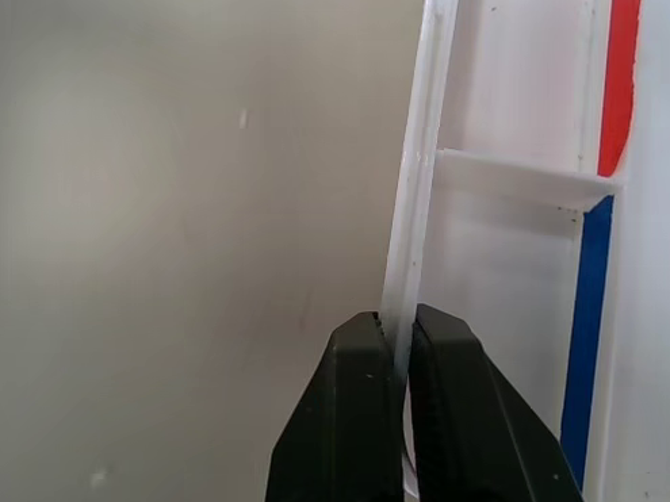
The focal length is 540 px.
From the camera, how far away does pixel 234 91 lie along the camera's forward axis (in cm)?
12.5

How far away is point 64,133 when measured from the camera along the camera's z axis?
0.392ft

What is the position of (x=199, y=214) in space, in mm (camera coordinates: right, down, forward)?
(-29, -8, 117)

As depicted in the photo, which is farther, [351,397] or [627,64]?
[627,64]

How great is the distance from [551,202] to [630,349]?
0.037m

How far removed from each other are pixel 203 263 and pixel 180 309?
11 mm

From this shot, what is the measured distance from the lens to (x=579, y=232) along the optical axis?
0.384ft

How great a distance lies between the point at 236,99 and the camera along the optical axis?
12.4cm

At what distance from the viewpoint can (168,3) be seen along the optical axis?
0.129 meters

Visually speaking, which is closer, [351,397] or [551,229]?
[351,397]

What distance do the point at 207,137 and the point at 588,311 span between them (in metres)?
0.093

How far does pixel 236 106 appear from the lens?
0.124 meters

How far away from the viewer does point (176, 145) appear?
0.121 metres

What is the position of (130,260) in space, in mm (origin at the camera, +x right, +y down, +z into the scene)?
(-43, 2, 113)

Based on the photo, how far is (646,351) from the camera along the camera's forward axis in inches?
4.53

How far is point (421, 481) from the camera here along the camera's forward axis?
0.075 metres

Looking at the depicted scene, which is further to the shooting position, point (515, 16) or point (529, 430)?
point (515, 16)

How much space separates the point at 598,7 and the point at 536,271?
6.6cm

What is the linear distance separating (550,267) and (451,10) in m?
0.059

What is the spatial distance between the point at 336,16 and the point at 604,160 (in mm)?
71

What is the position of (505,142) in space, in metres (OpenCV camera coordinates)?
(0.039, -0.025, 0.122)
